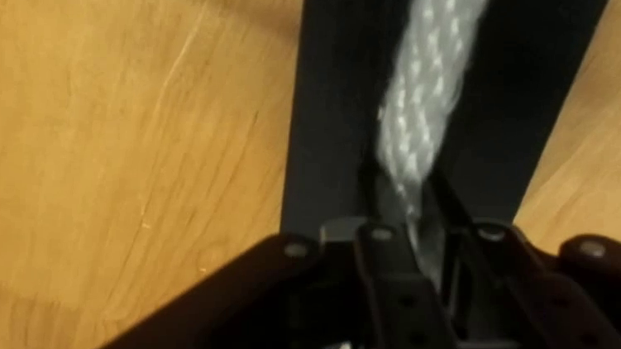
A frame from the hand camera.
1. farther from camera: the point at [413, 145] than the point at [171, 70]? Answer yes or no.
no
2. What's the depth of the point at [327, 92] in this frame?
16.9 centimetres
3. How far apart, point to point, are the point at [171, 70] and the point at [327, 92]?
8.5 centimetres
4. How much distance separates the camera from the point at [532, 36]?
14.6 centimetres
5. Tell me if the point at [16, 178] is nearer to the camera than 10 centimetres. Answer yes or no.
no
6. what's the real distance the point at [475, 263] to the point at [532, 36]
6.0 centimetres
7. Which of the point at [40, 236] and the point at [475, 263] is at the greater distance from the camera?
the point at [40, 236]
